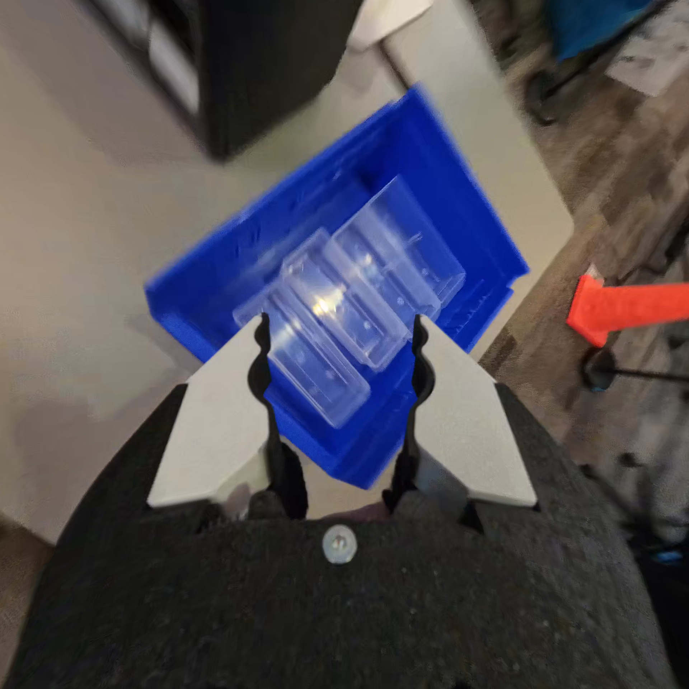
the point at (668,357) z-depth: 186.7 cm
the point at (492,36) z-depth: 131.7 cm
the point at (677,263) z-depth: 193.4 cm
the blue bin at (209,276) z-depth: 23.0 cm
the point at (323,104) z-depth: 32.8 cm
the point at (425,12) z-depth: 38.1 cm
